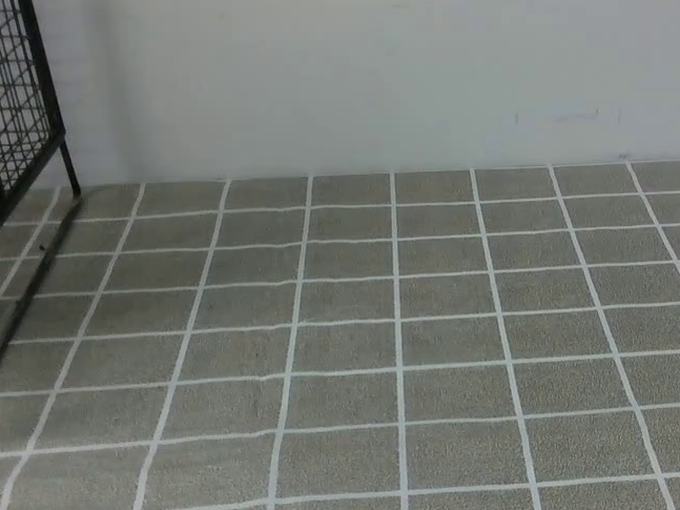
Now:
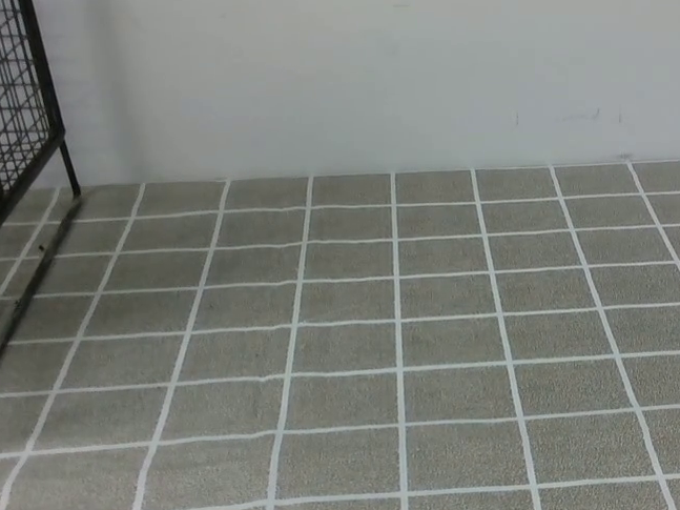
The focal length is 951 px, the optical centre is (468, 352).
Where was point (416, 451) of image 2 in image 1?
[416, 450]
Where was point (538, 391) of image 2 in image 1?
[537, 390]
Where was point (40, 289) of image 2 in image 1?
[41, 289]
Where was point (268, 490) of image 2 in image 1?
[269, 489]
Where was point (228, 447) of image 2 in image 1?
[229, 446]
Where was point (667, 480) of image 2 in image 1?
[666, 478]
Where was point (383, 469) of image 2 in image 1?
[382, 468]
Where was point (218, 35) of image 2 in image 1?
[218, 35]
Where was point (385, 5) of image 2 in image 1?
[384, 6]
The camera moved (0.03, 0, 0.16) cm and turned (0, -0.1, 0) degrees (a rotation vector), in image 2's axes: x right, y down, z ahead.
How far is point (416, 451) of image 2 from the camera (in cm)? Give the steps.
Match in image 1: (416, 450)
Lens distortion: small
Corrected for the turn = (416, 450) rotated by (0, 0.1, 0) degrees = (418, 450)
Parallax in x = 418 - 416 = 2 px, too small to triangulate
Estimated depth ≈ 38.3 cm
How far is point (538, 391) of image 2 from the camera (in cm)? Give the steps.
Match in image 1: (537, 390)
Lens distortion: small
Corrected for the turn = (537, 390) rotated by (0, 0.1, 0) degrees = (539, 390)
Parallax in x = 539 - 538 = 1 px, too small to triangulate
Estimated depth ≈ 41.2 cm
